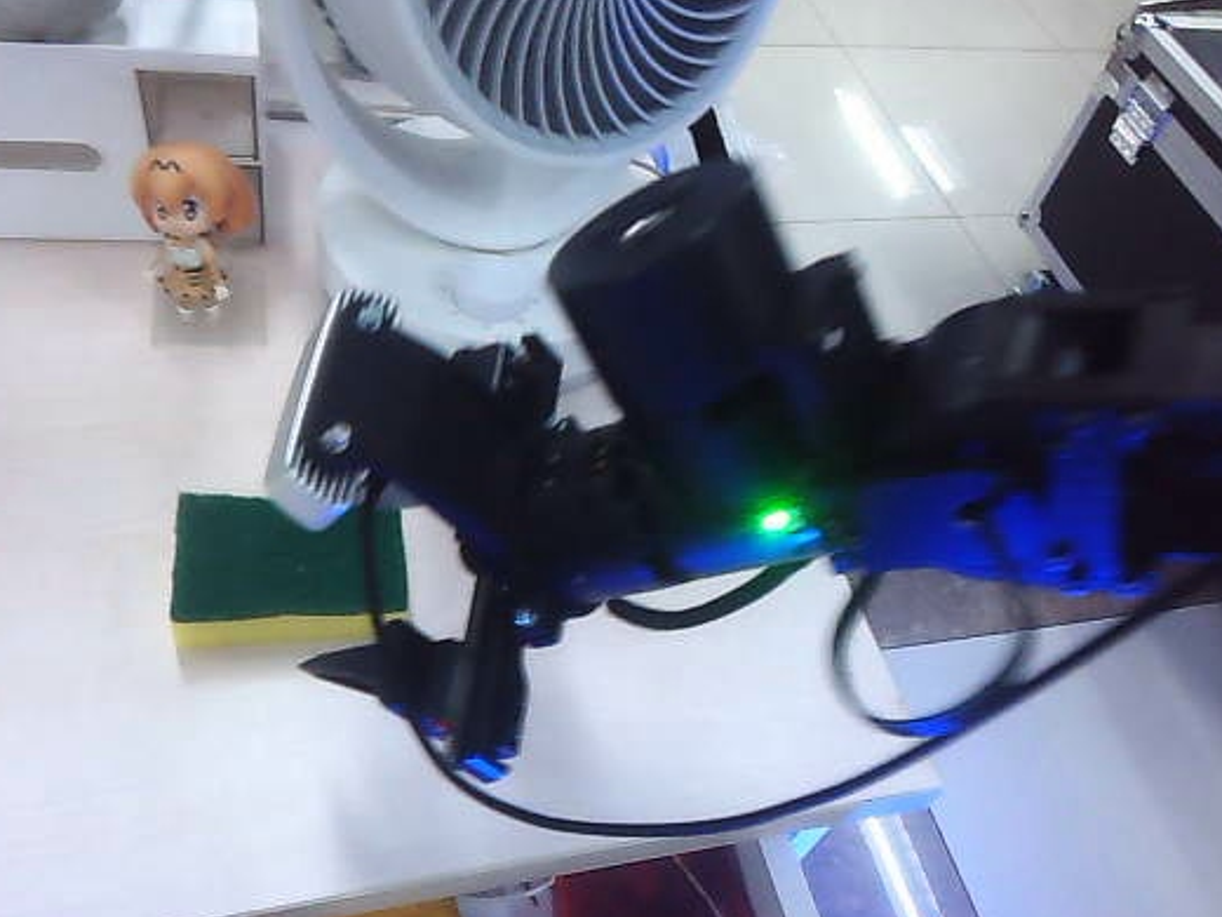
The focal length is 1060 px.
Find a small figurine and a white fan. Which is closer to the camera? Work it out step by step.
Small figurine: pixel (191, 193), depth ~ 53.8 cm
White fan: pixel (551, 83), depth ~ 46.1 cm
Comparison: 46.1 < 53.8
Answer: white fan
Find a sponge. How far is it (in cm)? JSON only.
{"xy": [259, 577], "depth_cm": 47.6}
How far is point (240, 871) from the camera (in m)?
0.429
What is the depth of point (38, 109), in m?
0.557
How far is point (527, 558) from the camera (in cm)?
35.0
